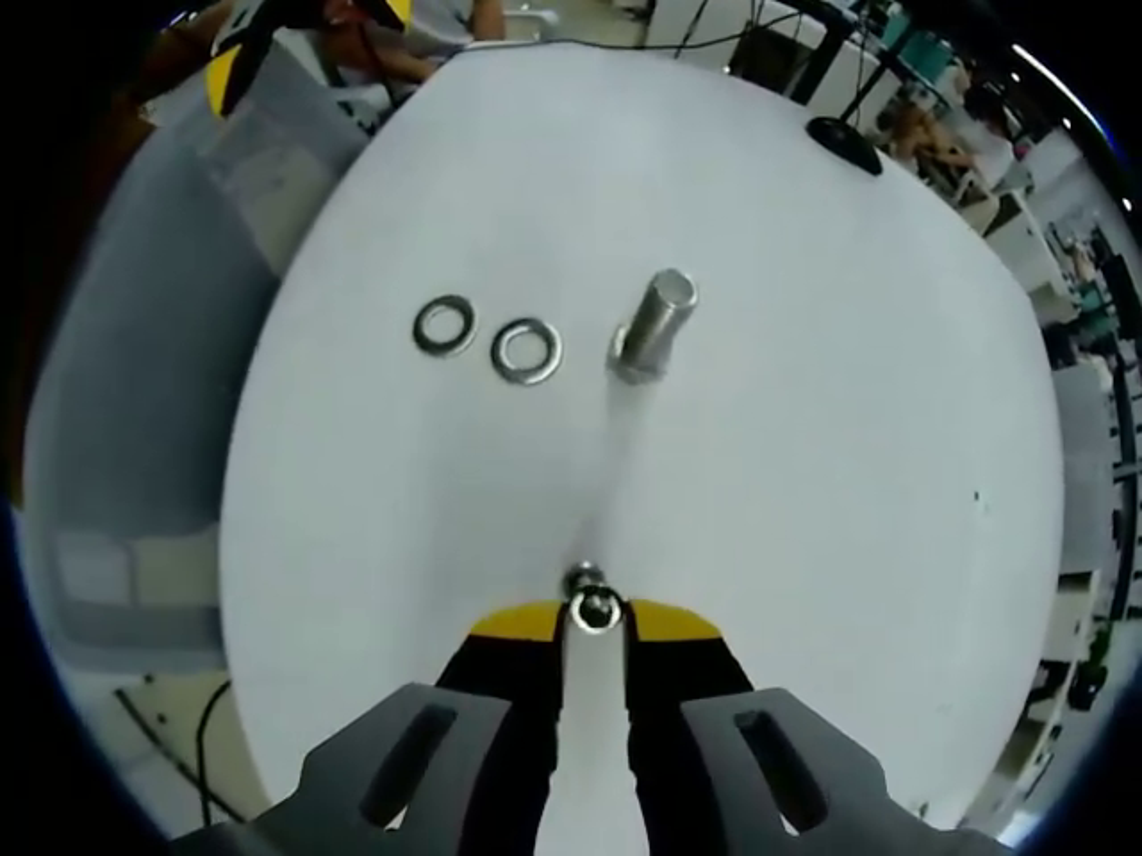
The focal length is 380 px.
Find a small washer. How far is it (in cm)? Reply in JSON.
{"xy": [525, 375], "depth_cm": 18.1}
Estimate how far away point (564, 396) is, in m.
0.182
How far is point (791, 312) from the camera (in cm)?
20.5
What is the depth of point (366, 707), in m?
0.142
